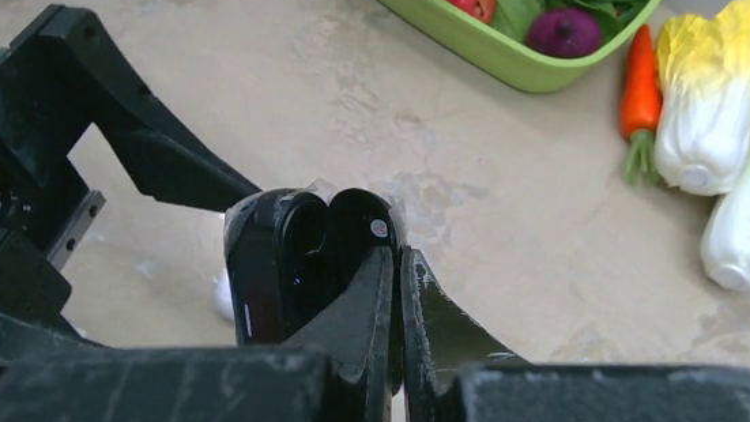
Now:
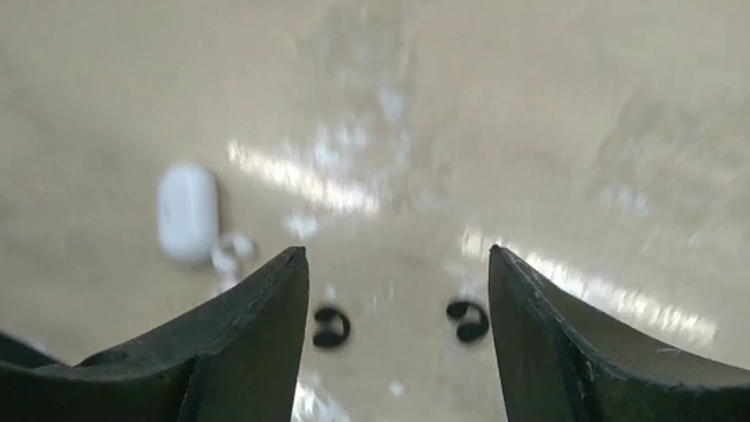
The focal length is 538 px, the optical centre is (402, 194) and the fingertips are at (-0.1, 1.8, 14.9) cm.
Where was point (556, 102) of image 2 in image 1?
[533, 308]
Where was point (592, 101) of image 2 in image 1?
[557, 318]
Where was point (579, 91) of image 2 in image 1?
[551, 307]
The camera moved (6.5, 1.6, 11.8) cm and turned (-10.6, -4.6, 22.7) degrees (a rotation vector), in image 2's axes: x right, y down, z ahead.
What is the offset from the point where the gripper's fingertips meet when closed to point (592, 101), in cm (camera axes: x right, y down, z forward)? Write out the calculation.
Match in image 1: (557, 318)
Lens distortion: small
Without the rotation = (557, 318) rotated by (10.6, 4.6, -22.7) degrees = (619, 143)
Disparity in y = 143 - 101 = 42 px
Pixels from centre = 143 - 194 = -51 px
Depth = (focal length * move down - pixels from centre * move ahead) / disparity = (538 * 1.6 - (-51) * 11.8) / 42 = (860.8 - (-601.8)) / 42 = 1462.6 / 42 = 34.8 cm
Right of the camera = (x - centre x) * depth / focal length = (592 - 402) * 34.8 / 538 = 12.3 cm
Down from the camera = (y - centre y) * depth / focal length = (101 - 194) * 34.8 / 538 = -6.0 cm
From the fingertips = (right, down, depth) - fingertips = (12.3, -6.0, 34.8) - (-0.1, 1.8, 14.9) = (12.4, -7.8, 19.9) cm
Would the fingertips close on that exact spot? no
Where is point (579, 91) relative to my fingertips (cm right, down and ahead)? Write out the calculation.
Match in image 1: (551, 307)
Lens distortion: small
Without the rotation = (551, 307) rotated by (10.6, 4.6, -22.7) degrees = (609, 135)
Disparity in y = 135 - 91 = 44 px
Pixels from centre = 135 - 194 = -59 px
Depth = (focal length * move down - pixels from centre * move ahead) / disparity = (538 * 1.6 - (-59) * 11.8) / 44 = (860.8 - (-696.2)) / 44 = 1557 / 44 = 35.4 cm
Right of the camera = (x - centre x) * depth / focal length = (579 - 402) * 35.4 / 538 = 11.6 cm
Down from the camera = (y - centre y) * depth / focal length = (91 - 194) * 35.4 / 538 = -6.8 cm
From the fingertips = (right, down, depth) - fingertips = (11.6, -6.8, 35.4) - (-0.1, 1.8, 14.9) = (11.7, -8.6, 20.5) cm
Would the fingertips close on that exact spot? no
